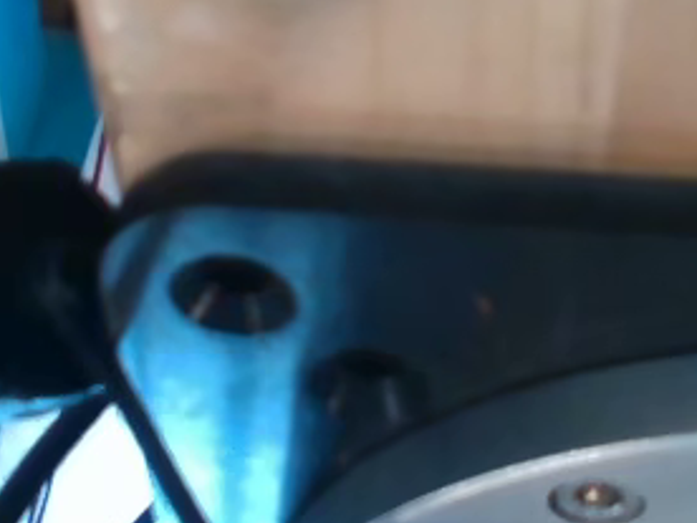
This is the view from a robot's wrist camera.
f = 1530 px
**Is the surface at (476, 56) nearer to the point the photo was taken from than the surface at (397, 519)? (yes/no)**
yes

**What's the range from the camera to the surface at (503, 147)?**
13.2 centimetres

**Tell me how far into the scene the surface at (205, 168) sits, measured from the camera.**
13.7 centimetres

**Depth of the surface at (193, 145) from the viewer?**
13.6 centimetres

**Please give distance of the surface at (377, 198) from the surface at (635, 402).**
2.8 centimetres

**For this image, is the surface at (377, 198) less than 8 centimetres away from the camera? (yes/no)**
no

